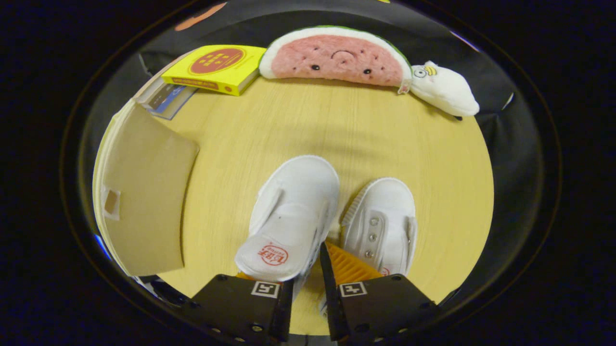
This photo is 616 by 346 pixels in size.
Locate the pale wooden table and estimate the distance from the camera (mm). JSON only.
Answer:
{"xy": [365, 139], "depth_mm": 218}

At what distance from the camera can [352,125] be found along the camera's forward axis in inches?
8.89

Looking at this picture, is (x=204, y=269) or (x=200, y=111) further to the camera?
(x=200, y=111)

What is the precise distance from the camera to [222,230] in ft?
0.565

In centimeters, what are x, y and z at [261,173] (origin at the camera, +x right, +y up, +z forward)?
(-6.8, 0.4, 20.1)

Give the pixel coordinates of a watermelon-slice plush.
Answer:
(337, 57)

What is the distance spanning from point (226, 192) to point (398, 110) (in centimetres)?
33.6

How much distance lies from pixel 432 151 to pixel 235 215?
33.8 cm

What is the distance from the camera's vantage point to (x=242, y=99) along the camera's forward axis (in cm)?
24.4

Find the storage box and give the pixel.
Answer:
(144, 202)

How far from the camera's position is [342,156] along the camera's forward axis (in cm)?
20.9

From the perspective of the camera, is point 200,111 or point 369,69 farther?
point 200,111

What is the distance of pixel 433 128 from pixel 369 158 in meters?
0.189

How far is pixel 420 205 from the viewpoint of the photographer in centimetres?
18.3

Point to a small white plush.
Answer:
[445, 89]

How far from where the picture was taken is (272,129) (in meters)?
0.223

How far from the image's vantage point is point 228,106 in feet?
0.784

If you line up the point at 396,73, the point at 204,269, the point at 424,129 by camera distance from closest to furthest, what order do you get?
the point at 204,269 < the point at 396,73 < the point at 424,129

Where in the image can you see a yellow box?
(216,67)

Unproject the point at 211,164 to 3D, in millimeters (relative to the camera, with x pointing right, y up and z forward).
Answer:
(-157, 21, 205)

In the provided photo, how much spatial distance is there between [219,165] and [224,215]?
3.37 inches

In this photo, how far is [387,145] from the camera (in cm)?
21.5
